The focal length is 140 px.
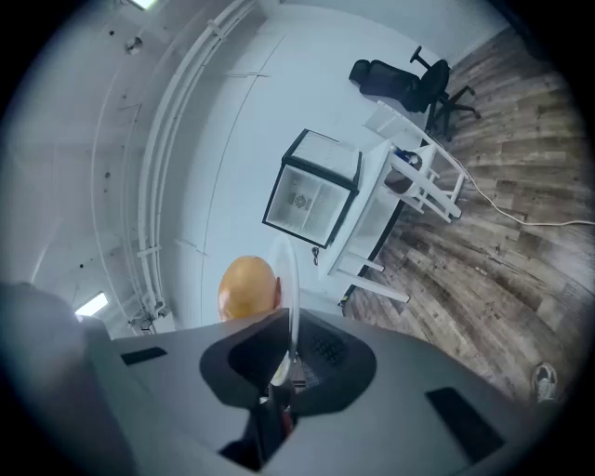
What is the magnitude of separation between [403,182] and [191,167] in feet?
7.44

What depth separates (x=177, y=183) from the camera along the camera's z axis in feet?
5.15

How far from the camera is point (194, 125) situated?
1.30 m

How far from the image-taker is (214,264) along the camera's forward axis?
1.86 metres

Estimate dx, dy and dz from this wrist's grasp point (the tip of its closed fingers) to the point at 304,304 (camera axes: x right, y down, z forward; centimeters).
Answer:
(12.8, 72.3, 147.8)

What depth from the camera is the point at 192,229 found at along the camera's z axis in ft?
5.70

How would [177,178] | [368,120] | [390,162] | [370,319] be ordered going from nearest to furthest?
[390,162], [368,120], [370,319], [177,178]

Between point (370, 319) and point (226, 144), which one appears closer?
point (370, 319)

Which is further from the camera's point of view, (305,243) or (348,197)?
(305,243)

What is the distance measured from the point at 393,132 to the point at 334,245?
3.118ft

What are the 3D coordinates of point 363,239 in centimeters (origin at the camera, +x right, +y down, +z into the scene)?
(77.8, 0.1, 147.8)

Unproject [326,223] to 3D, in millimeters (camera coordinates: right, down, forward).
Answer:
(245, -119, 1043)

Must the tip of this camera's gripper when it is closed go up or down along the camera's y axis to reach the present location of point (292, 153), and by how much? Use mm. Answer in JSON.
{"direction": "up", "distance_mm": 552}

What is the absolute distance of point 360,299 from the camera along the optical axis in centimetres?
144.7

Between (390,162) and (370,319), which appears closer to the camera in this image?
(390,162)

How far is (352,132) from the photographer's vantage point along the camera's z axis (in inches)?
47.10

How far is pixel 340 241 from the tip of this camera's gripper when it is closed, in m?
0.72

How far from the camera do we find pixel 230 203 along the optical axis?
157.5 cm

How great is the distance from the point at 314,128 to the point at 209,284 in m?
2.56

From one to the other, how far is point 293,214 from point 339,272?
0.54 meters

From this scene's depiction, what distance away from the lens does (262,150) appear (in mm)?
1362

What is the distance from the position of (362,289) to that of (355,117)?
1911 millimetres

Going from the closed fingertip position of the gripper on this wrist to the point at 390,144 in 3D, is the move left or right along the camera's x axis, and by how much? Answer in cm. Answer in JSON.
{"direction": "right", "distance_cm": 50.9}

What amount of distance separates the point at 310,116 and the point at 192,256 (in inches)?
94.80

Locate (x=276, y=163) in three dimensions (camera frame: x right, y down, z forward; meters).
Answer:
(-0.190, -0.815, 1.391)

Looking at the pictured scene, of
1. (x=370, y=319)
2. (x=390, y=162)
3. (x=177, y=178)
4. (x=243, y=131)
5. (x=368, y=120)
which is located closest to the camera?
(x=390, y=162)

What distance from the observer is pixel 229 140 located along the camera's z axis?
135.7cm
